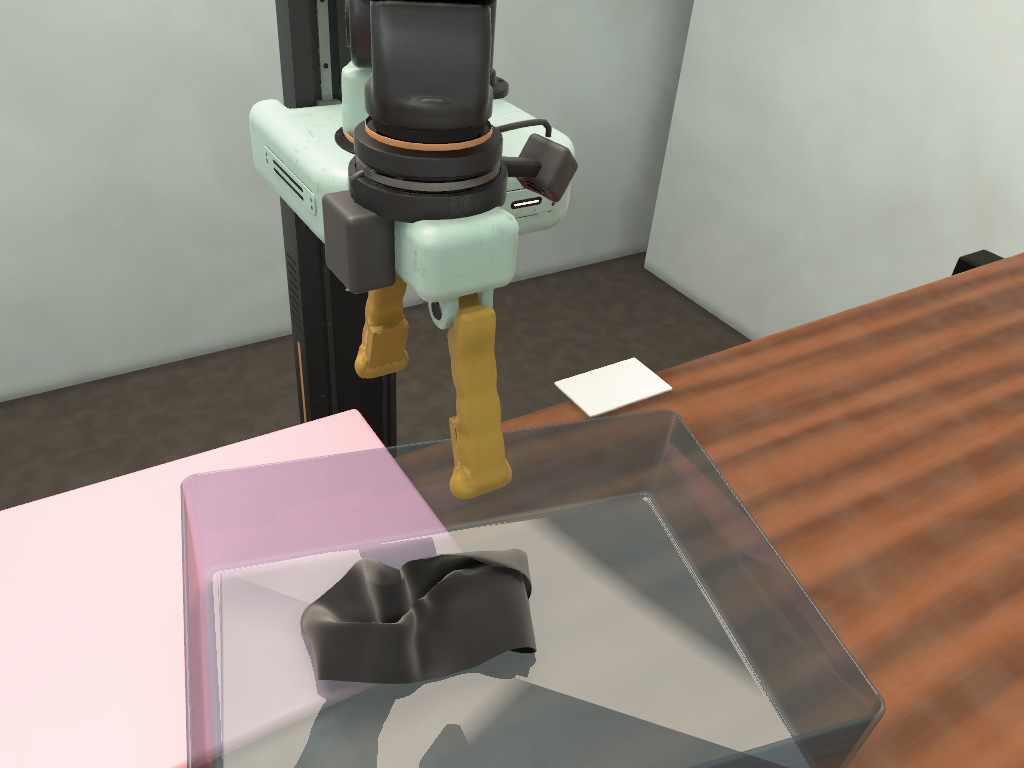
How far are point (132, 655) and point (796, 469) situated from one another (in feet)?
1.75

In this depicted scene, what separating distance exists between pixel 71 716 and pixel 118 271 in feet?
5.16

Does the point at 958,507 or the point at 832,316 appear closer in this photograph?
the point at 958,507

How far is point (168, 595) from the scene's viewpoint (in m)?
0.55

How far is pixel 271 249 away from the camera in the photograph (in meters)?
2.02

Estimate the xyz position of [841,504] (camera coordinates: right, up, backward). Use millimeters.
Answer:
(274, -100, -686)

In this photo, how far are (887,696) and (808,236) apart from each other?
1.71m

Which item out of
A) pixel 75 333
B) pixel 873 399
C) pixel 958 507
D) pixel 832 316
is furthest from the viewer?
pixel 75 333

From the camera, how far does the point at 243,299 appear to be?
2048 mm

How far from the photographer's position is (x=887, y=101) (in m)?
1.80

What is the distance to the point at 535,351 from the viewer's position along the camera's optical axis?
2198 millimetres

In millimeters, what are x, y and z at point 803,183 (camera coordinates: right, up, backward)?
(722, 496, -2044)

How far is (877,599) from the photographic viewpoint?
60.4 centimetres

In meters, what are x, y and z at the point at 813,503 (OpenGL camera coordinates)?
(0.250, -0.099, -0.684)

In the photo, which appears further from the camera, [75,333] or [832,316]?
[75,333]

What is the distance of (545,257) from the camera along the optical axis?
8.266 feet

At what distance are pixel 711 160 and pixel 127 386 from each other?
5.317 feet

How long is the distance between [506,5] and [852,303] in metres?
1.11

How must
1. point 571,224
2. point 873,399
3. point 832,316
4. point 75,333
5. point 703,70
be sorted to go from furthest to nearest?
point 571,224 > point 703,70 > point 75,333 > point 832,316 > point 873,399

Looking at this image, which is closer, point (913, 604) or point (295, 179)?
point (913, 604)

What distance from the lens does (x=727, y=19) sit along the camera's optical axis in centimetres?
211.3

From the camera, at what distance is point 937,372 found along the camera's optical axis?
866 millimetres

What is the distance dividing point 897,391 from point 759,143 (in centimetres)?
146.2
